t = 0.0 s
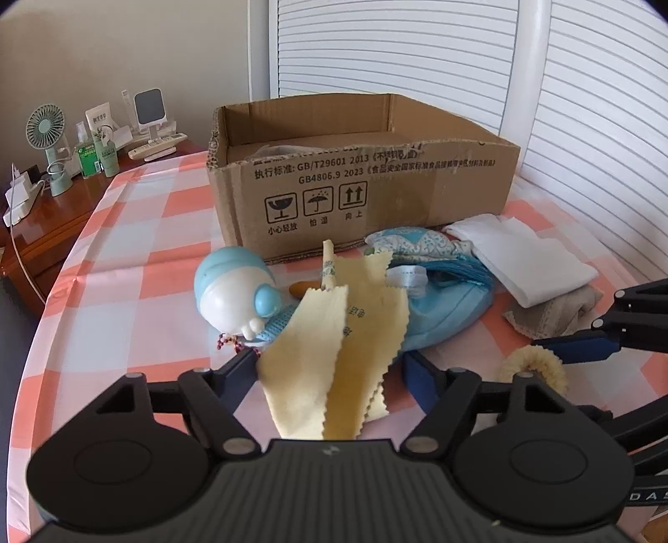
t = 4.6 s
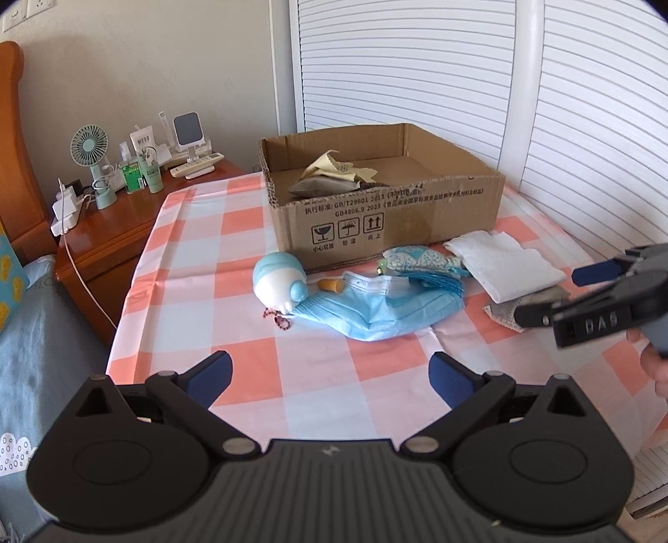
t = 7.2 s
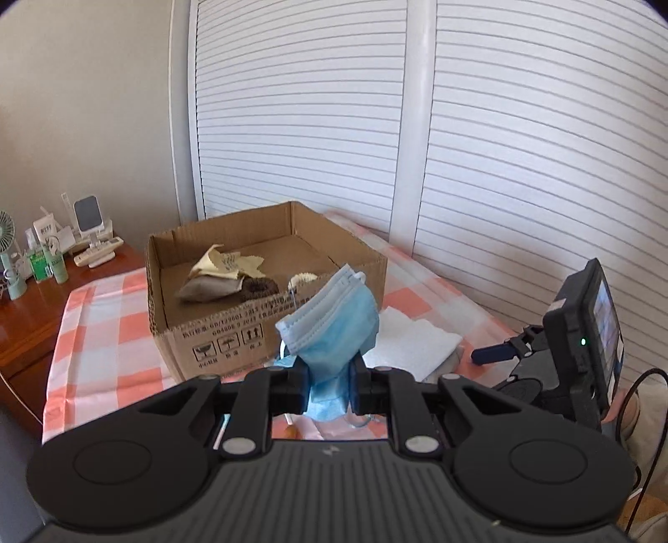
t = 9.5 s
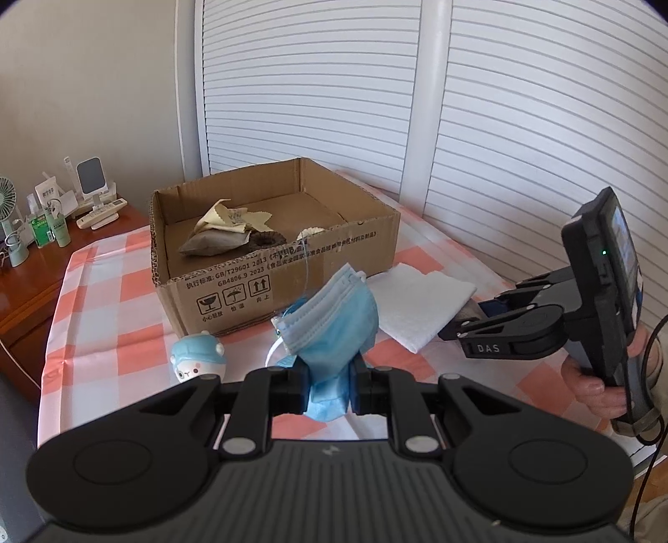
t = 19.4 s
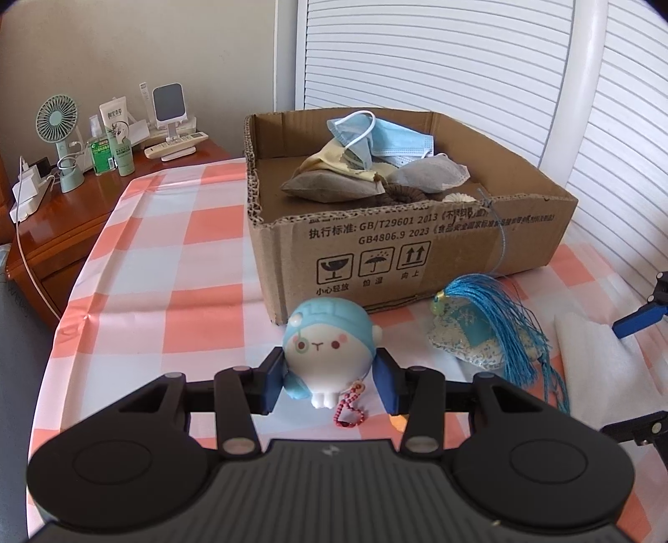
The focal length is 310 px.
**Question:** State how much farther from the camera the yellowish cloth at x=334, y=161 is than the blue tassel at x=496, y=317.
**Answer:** 0.100 m

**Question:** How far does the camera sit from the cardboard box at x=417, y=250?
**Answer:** 0.176 m

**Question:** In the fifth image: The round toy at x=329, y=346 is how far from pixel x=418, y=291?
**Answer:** 0.099 m

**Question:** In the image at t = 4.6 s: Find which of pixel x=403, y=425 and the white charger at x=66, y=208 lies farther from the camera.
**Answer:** the white charger at x=66, y=208

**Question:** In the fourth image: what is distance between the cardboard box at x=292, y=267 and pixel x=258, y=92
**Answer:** 0.622 m

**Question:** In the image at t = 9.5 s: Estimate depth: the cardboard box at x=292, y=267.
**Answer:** 0.284 m

